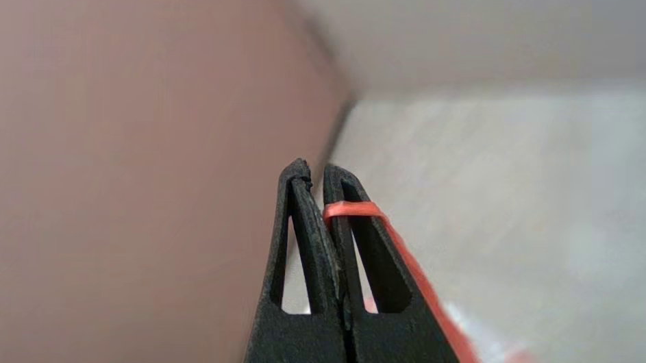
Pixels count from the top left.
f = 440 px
<question>Relative to the camera, is the spot at pixel (x=576, y=177) nearer than the spot at pixel (x=447, y=154)?
(A) Yes (B) No</question>
<answer>(A)</answer>
<question>I'd like to know which is nearer the camera: the spot at pixel (x=371, y=169) or the spot at pixel (x=224, y=208).
(A) the spot at pixel (x=371, y=169) (B) the spot at pixel (x=224, y=208)</question>
<answer>(B)</answer>
<question>What distance is the spot at pixel (x=226, y=316) from the camera at?
(A) 99cm (B) 165cm (C) 273cm</question>
<answer>(A)</answer>
<question>How do the spot at pixel (x=164, y=205) and the spot at pixel (x=262, y=117) compare, which is closer to the camera?
(A) the spot at pixel (x=262, y=117) (B) the spot at pixel (x=164, y=205)</question>
<answer>(B)</answer>
